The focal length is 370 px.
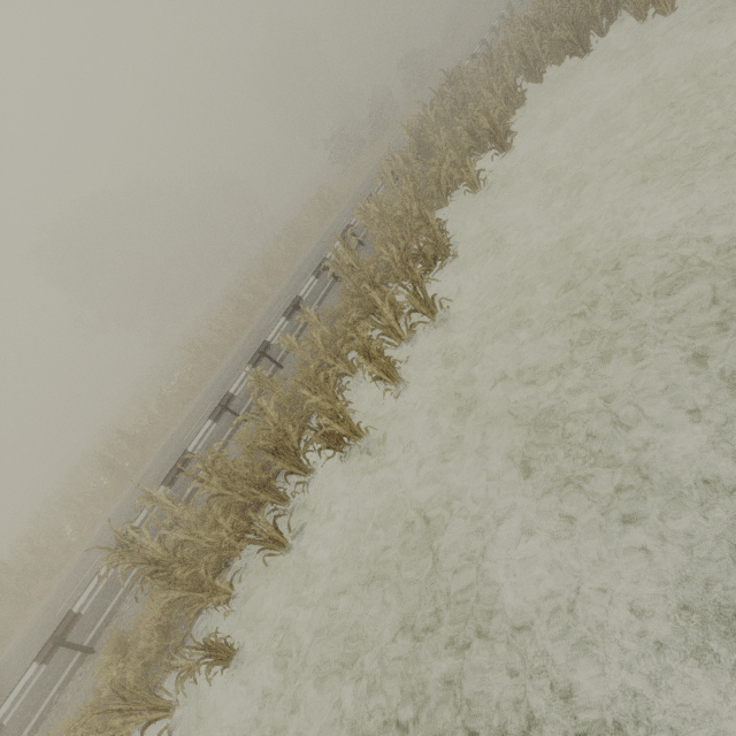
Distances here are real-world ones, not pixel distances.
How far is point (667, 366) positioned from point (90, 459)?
29.9 meters

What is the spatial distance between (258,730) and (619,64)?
16529 mm

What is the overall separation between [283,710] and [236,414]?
7.06 meters

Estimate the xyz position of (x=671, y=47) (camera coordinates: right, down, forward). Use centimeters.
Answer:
(721, -762, 875)

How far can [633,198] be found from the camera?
21.8ft

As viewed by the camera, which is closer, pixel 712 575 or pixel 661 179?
pixel 712 575

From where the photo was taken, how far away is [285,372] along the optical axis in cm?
1138

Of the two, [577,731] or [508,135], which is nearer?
[577,731]

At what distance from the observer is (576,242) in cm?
697

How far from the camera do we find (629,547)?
11.7ft

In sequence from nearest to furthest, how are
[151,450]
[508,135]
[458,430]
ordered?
[458,430] < [508,135] < [151,450]

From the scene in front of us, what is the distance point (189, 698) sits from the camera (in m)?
6.17

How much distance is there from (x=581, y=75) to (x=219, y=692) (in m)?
17.9

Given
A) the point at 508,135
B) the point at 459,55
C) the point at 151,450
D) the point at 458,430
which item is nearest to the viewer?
the point at 458,430

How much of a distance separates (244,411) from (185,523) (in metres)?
4.63

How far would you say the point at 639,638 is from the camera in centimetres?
312

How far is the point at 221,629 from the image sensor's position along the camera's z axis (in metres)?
6.67

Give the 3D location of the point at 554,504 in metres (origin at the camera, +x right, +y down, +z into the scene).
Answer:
(2.17, 1.58, 4.28)

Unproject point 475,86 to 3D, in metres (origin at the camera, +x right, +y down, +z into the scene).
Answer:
(4.37, -11.44, 14.97)

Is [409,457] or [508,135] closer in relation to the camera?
[409,457]

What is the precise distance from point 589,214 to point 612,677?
7.35m
